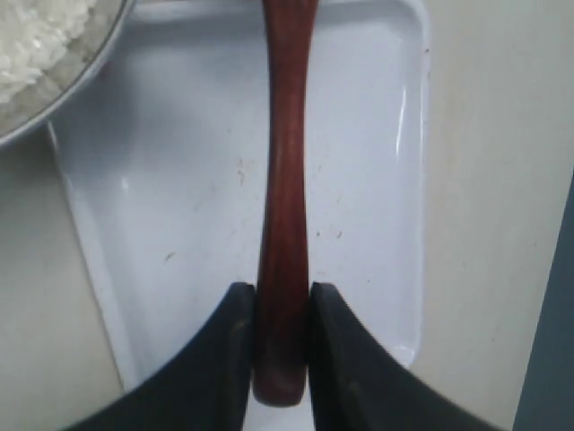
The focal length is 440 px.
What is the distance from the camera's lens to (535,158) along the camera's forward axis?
35.7 centimetres

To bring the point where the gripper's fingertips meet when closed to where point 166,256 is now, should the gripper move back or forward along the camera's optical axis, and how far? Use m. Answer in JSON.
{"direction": "forward", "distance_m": 0.090}

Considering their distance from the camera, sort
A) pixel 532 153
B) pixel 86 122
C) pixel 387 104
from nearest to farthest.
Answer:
pixel 86 122
pixel 387 104
pixel 532 153

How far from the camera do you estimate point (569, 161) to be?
385 millimetres

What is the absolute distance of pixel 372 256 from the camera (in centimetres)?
28.3

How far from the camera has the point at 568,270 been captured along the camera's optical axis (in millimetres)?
408

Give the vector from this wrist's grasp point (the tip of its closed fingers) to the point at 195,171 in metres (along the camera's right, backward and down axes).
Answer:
(-0.042, -0.085, -0.044)

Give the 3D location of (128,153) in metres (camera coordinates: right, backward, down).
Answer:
(-0.067, -0.188, -0.018)

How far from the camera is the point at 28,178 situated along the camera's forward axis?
0.172 m

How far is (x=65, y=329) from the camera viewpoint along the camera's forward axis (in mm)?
196

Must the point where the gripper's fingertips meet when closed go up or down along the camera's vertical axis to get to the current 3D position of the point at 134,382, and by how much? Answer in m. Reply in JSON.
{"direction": "down", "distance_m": 0.058}

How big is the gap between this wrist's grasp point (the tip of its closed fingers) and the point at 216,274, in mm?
112

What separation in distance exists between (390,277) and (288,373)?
206 millimetres

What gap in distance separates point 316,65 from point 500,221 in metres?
0.221

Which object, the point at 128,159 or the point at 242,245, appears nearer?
the point at 128,159

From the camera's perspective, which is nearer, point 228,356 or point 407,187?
point 228,356

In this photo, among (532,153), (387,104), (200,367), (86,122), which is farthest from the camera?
(532,153)

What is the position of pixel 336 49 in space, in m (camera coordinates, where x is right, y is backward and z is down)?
(0.026, -0.227, -0.075)

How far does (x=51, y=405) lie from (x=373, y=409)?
19.3 centimetres

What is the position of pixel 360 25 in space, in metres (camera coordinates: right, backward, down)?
(0.039, -0.230, -0.089)

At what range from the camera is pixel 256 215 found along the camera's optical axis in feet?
0.753

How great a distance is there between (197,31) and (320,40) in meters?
0.065

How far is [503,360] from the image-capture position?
423 millimetres

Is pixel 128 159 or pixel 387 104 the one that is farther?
pixel 387 104

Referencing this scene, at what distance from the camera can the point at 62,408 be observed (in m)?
0.206

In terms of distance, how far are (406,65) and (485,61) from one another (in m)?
0.076

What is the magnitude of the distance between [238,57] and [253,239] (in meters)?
0.091
